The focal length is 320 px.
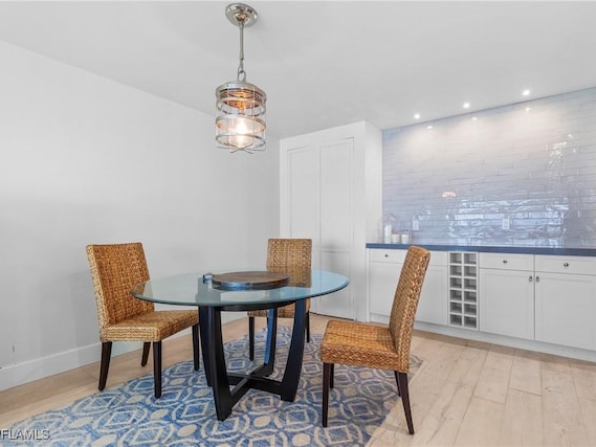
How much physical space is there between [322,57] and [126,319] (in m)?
2.39

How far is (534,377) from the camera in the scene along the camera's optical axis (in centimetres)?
228

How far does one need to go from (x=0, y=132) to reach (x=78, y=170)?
0.50 m

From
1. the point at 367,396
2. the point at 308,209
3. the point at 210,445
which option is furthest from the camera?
the point at 308,209

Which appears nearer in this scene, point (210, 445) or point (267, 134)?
point (210, 445)

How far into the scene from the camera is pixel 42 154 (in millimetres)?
2496

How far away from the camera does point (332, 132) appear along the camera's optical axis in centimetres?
405

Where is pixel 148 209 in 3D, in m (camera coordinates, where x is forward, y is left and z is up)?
(3.13, 1.41, 0.13)

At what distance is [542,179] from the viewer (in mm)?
3048

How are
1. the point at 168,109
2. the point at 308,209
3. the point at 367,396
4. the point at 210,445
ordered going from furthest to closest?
1. the point at 308,209
2. the point at 168,109
3. the point at 367,396
4. the point at 210,445

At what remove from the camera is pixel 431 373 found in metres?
2.39

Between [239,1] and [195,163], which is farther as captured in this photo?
[195,163]

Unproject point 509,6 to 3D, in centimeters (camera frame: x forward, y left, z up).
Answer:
(181, -122, 125)

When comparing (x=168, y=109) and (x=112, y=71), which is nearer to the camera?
(x=112, y=71)

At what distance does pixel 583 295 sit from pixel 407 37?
2458mm

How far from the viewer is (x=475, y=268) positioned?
3034 mm

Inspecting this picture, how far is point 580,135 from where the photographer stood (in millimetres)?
2888

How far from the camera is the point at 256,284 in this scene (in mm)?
1924

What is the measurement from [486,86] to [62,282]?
388 centimetres

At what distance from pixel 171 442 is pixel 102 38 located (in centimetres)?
253

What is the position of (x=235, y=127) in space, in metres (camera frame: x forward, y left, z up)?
(2.05, 0.39, 0.60)

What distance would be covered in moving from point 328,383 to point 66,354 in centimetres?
215

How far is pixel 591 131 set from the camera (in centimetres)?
284
